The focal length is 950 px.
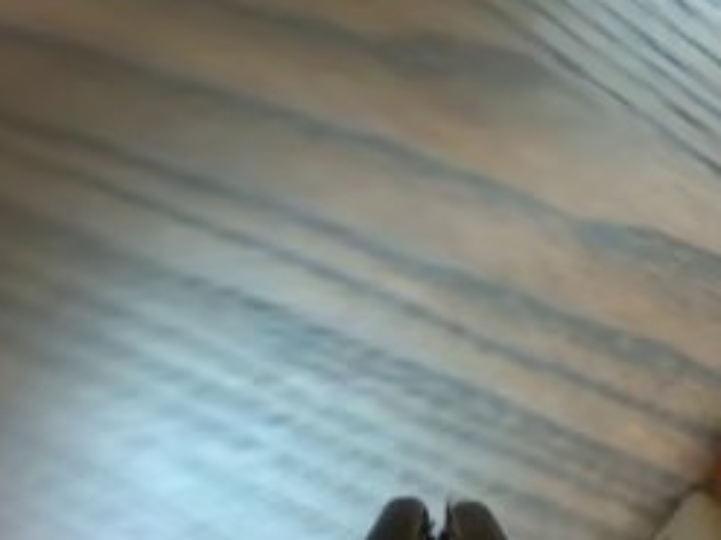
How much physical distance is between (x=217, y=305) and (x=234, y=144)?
0.091 ft

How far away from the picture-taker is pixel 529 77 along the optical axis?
0.145 m

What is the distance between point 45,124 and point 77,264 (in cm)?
2.4

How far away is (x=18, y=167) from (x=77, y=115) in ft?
0.045

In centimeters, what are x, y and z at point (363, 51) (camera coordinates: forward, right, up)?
(14.7, 0.1, 3.4)

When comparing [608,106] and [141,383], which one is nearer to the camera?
[608,106]

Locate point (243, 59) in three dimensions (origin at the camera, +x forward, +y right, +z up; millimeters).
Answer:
(149, -18, 33)

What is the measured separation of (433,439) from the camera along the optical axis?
0.165 metres

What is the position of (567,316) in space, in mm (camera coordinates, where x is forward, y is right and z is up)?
(155, 34, -8)

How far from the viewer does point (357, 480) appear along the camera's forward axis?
169 millimetres

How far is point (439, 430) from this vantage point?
0.164 m

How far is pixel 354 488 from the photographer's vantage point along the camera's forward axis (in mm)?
170

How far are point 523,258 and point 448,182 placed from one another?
0.018 metres

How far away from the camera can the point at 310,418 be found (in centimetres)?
16.6

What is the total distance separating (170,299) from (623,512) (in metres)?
0.086

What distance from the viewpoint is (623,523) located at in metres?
0.165

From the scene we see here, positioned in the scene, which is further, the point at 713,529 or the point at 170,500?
the point at 170,500

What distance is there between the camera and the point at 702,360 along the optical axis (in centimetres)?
15.5

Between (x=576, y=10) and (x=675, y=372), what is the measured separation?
0.062 meters

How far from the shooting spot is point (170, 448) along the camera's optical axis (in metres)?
0.171
